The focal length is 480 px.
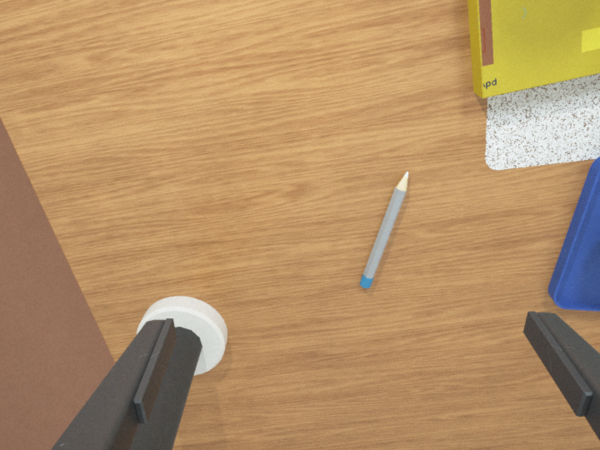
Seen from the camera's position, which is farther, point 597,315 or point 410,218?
point 597,315

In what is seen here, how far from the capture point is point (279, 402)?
54.3 cm

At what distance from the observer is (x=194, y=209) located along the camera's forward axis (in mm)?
436

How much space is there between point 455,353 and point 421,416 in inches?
3.81

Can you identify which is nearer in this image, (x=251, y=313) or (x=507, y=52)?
(x=507, y=52)

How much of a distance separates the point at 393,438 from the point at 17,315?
132.8 centimetres

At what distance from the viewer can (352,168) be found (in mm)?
414

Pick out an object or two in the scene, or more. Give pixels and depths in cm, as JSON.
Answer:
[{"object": "pencil", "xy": [384, 232], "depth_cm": 43.0}, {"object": "box", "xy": [532, 43], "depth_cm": 34.1}]

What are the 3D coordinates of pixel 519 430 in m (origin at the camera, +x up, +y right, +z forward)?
(-0.238, 0.254, 0.551)

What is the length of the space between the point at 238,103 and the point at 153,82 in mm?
70

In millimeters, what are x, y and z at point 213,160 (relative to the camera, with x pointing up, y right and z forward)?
(56, -75, 414)

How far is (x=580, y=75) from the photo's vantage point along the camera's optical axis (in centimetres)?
35.0

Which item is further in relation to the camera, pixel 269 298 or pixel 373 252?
pixel 269 298

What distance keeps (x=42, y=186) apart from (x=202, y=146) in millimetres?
154

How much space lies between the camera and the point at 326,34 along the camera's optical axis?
0.366 m

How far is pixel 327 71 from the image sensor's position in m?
0.378

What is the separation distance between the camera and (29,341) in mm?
1506

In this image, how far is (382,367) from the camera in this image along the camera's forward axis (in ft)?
1.687
